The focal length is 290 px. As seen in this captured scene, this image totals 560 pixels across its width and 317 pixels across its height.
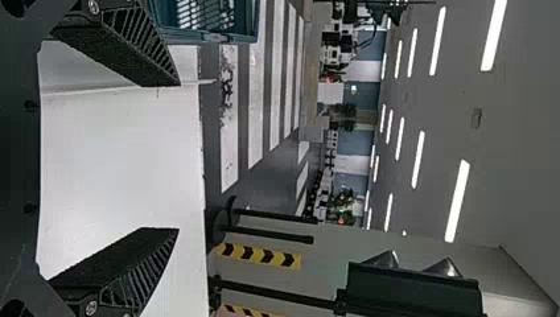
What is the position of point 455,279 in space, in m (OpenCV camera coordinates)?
(0.984, 0.689, 1.597)

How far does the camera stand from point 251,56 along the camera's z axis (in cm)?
309.0

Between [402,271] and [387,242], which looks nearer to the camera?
[402,271]

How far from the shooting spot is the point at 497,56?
325.3cm

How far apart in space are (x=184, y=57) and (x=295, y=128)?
5550mm

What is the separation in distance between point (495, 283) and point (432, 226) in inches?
103.50

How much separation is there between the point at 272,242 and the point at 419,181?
14.086 ft

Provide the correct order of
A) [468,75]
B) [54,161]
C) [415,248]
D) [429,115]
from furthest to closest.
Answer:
[429,115] → [468,75] → [415,248] → [54,161]

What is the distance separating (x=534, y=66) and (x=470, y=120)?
1202 millimetres

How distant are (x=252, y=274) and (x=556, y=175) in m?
2.613

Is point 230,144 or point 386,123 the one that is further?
point 386,123

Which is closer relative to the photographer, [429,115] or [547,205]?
[547,205]

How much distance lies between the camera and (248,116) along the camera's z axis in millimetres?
3219

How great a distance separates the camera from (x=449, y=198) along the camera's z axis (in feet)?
13.835

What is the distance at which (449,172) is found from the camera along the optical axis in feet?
14.199

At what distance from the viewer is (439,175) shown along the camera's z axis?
4793 mm

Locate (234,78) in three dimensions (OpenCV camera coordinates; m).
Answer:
(-0.431, -0.743, 2.701)

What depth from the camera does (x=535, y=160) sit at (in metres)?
2.452

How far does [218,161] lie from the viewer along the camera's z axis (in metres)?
2.543

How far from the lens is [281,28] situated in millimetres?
4204

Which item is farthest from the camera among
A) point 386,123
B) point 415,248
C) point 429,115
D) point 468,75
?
point 386,123

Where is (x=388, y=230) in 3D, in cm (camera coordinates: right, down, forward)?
(316.0, 213.2, 829.5)

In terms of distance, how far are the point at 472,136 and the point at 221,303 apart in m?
3.621
